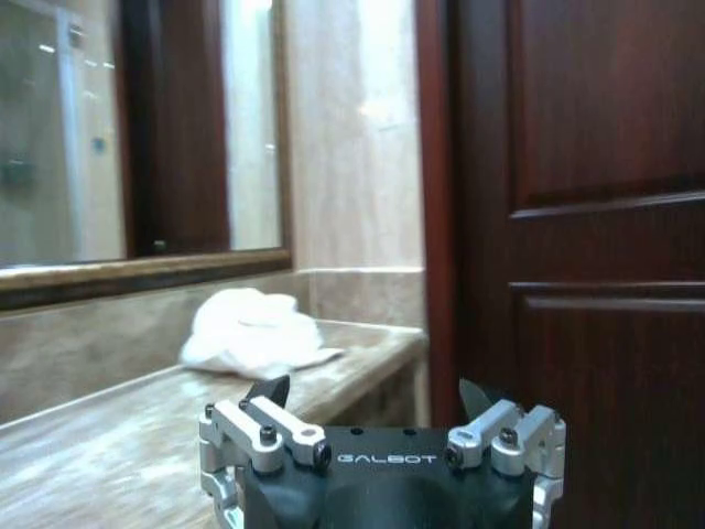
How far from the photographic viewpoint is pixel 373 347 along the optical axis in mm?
776

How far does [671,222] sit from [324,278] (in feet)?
2.641

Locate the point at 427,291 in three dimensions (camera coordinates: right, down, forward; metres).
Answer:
(0.172, 0.047, 0.878)

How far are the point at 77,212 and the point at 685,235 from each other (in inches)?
87.51

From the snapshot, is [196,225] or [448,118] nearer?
[448,118]

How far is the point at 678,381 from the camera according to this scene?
0.727m

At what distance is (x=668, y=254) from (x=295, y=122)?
3.074ft

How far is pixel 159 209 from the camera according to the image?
5.091ft

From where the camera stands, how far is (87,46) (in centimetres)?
166.1

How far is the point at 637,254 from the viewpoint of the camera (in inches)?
29.73

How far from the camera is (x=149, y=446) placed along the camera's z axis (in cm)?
43.2

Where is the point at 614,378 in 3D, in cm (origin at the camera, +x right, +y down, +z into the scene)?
(56.4, 18.6, 78.3)

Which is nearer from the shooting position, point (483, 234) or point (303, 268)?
point (483, 234)

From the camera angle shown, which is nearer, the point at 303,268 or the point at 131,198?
the point at 303,268

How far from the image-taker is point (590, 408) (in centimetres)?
80.7

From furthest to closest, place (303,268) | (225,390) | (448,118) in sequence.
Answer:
(303,268) > (448,118) > (225,390)

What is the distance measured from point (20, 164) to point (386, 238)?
2.199 metres

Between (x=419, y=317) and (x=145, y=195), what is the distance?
1.303 m

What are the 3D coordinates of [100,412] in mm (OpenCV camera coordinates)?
(-380, 163, 526)

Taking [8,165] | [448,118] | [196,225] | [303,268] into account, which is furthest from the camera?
[8,165]

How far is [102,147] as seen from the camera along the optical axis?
5.450 ft

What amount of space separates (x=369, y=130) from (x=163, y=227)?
41.38 inches

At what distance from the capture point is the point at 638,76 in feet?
2.447
